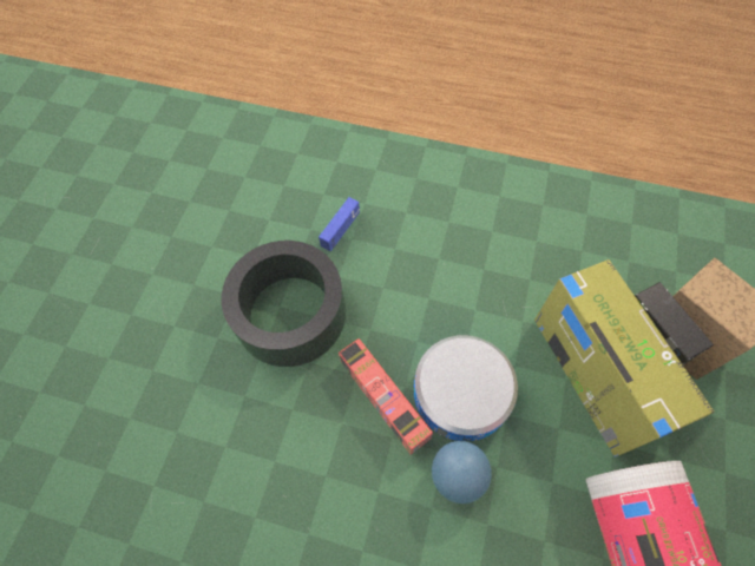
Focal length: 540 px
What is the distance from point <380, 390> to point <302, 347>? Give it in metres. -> 0.075 m
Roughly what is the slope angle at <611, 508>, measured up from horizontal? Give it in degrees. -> 63°
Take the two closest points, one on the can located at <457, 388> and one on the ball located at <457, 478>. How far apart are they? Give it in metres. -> 0.004 m
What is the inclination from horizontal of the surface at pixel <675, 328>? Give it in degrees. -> 0°
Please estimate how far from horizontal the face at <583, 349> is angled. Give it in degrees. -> 90°
